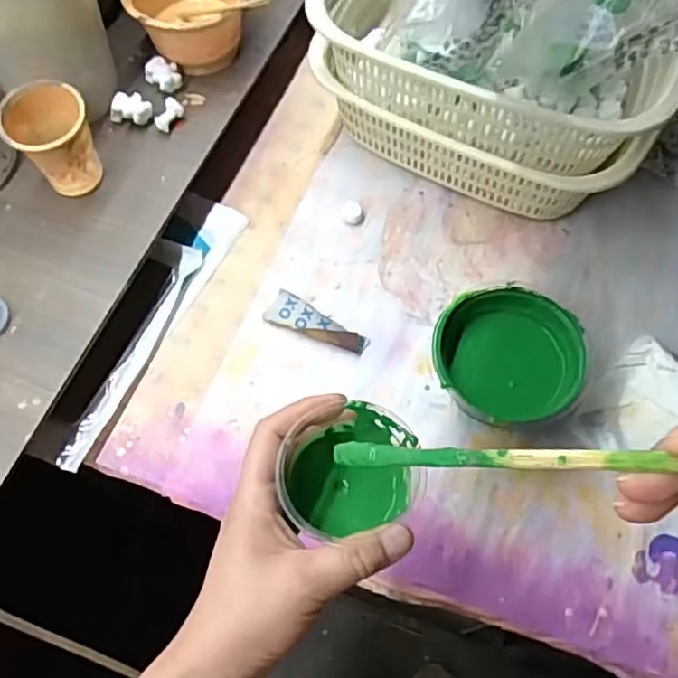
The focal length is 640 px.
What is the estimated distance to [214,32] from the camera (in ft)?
1.956

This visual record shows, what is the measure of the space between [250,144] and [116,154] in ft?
0.442

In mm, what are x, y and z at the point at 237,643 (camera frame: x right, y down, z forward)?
(-42, 126, 257)

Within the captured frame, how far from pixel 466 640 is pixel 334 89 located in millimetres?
875

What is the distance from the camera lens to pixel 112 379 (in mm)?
524

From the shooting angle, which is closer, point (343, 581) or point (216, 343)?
point (343, 581)

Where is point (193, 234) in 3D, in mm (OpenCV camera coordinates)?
(-135, -96, 591)

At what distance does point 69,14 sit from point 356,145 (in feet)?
0.893

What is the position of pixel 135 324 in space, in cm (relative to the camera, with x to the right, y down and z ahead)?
(-17.4, -1.2, 54.4)

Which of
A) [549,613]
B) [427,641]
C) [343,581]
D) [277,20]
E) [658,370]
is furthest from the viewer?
[427,641]

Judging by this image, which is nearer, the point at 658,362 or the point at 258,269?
the point at 658,362

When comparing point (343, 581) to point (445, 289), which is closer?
point (343, 581)

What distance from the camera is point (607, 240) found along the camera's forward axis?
60.0cm

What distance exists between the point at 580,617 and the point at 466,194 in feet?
1.255

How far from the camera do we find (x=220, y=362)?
541 mm

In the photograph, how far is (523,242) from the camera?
23.53 inches

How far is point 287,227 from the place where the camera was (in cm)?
60.4

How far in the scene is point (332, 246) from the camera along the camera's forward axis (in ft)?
1.946

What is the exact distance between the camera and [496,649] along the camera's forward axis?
1.008 metres

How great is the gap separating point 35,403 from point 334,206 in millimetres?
314

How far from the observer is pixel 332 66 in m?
0.580

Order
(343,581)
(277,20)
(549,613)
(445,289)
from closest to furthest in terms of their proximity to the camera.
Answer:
1. (343,581)
2. (549,613)
3. (445,289)
4. (277,20)

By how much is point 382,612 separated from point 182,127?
2.776 ft
